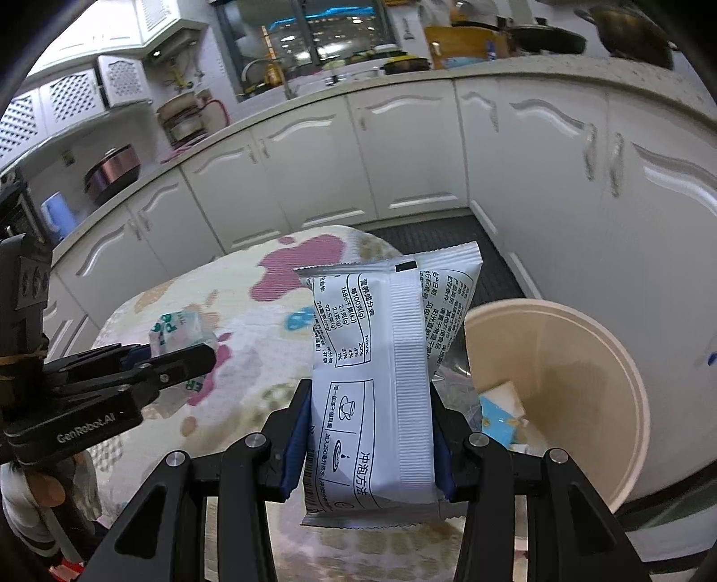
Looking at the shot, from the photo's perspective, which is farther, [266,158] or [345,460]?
[266,158]

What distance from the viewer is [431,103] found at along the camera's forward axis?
0.889 metres

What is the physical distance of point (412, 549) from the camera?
0.135m

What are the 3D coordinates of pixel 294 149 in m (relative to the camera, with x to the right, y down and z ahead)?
(-0.302, -0.766, 1.069)

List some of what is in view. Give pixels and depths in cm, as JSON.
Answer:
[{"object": "blue-and-white scrap", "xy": [496, 416], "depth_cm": 33.1}, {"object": "beige trash bin", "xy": [596, 331], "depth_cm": 23.2}, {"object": "dark floor mat", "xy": [429, 232], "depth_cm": 124.4}, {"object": "white printed food packet", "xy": [381, 371], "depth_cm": 8.7}]

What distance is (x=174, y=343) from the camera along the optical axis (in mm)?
142

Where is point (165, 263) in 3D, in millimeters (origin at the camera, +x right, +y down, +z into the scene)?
(-886, -244, 1011)

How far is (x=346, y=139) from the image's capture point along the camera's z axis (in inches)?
40.81

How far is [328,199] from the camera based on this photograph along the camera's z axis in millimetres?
1268

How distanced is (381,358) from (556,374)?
1.141 ft

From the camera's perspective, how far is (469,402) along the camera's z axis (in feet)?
0.369

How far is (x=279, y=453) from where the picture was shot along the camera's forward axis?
0.237 ft

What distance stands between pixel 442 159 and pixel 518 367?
1.099 meters

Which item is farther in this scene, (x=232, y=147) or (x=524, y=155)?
(x=232, y=147)

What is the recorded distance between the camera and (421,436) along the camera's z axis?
7.5 cm

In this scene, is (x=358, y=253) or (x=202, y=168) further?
(x=202, y=168)

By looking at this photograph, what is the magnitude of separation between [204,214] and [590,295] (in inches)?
66.47

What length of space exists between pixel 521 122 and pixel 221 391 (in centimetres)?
81.8
